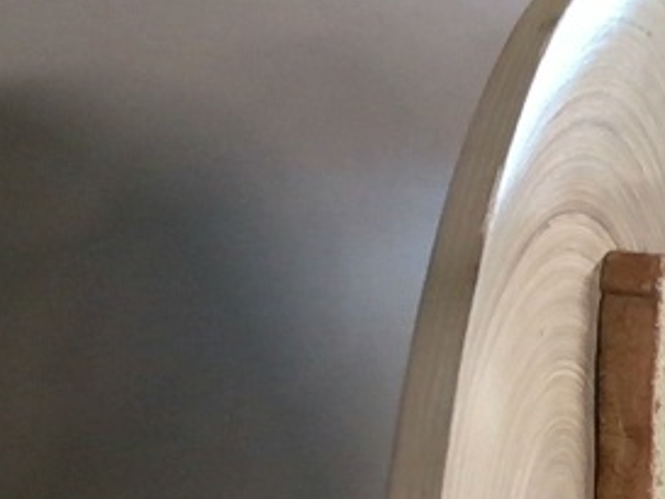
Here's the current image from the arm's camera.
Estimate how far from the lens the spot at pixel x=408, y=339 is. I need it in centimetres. about 44.4 centimetres
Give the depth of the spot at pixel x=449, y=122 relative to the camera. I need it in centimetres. about 49.3 centimetres
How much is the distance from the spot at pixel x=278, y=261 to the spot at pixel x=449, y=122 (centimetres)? about 17.8 centimetres
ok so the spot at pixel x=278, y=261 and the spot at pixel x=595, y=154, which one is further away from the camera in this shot the spot at pixel x=278, y=261
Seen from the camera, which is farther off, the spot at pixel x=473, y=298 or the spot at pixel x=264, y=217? the spot at pixel x=264, y=217
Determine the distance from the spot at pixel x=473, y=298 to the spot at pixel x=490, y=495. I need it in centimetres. about 9.6 centimetres
